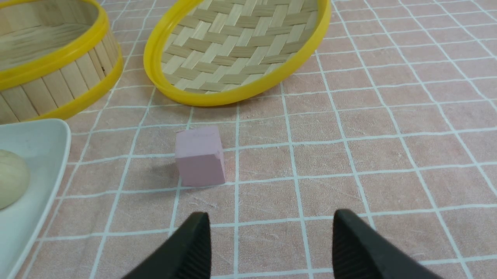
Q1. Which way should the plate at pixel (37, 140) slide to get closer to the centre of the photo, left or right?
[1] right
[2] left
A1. [1]

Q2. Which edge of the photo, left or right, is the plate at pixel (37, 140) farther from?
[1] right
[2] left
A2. [1]

